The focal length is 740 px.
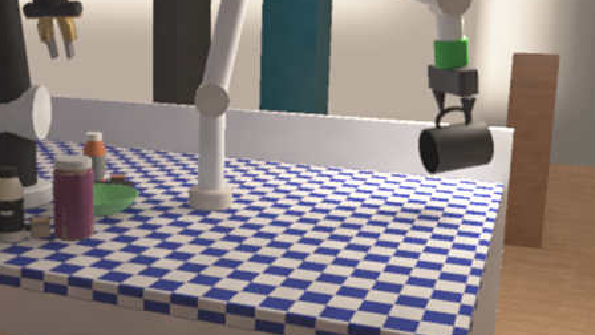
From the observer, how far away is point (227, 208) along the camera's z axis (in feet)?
4.39

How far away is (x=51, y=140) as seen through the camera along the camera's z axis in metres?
2.00

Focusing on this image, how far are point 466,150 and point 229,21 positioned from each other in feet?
1.59

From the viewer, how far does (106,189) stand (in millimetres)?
1353

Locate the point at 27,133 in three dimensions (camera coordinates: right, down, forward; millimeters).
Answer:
(-475, -60, 1273)

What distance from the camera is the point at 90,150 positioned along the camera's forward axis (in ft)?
4.78

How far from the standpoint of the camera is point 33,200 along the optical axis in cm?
128.9

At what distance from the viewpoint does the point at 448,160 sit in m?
1.35

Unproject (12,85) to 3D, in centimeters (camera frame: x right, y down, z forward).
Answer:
(-48.9, -14.0, 124.3)

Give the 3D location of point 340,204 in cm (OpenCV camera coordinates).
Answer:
(8.2, 7.0, 141.7)

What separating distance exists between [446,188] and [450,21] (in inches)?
16.34

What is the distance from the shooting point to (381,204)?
142.9cm

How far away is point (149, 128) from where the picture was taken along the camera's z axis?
190.5 cm

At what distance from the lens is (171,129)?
1886 millimetres
